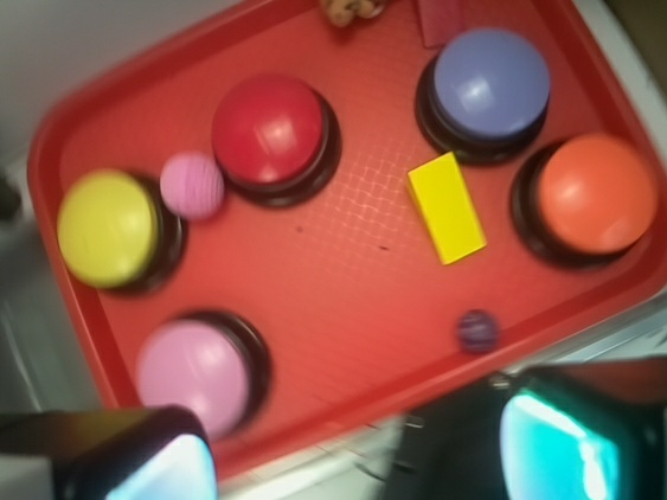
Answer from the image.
The pink dimpled ball width? Answer in inches. -> 1.6 inches
Could you estimate how far the pink button is from the camera? Answer in inches. -> That's 9.2 inches.
Find the real distance, not the image one, between the pink dimpled ball near [193, 185] and the pink button near [193, 377]. Answer in inches. -> Best guess: 4.7 inches.
What's the camera depth reading for the pink dimpled ball? Answer in inches. -> 9.6 inches.
